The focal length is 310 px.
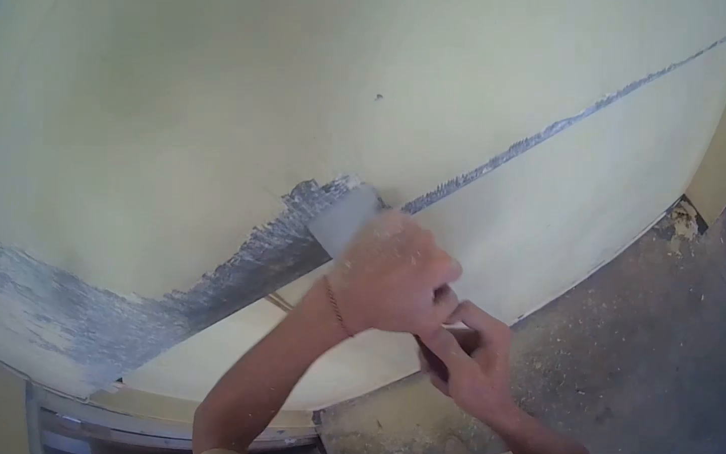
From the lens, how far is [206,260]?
10.55 inches

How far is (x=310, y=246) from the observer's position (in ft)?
0.968

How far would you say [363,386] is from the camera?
1310 mm

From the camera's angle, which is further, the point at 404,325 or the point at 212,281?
the point at 212,281

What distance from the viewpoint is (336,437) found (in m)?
1.399

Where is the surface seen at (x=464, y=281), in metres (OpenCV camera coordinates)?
(0.260, 0.141, 0.758)

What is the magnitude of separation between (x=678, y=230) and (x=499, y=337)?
1.718 meters

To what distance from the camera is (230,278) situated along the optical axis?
295 millimetres

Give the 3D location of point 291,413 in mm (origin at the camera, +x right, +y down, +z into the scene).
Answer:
(-359, 880, 1250)

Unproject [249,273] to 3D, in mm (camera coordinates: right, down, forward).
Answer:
(-114, 46, 296)

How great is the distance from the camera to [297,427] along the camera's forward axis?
4.453 ft

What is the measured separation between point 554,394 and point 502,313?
1.679ft

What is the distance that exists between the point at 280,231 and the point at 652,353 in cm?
158.3

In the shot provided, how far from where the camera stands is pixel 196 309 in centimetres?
32.0

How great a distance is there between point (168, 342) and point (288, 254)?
10.46 inches

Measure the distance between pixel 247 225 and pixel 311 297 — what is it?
0.083 m

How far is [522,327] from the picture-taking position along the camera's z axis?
1227 millimetres

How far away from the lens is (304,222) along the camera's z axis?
26.5 cm

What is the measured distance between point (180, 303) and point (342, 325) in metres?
0.208
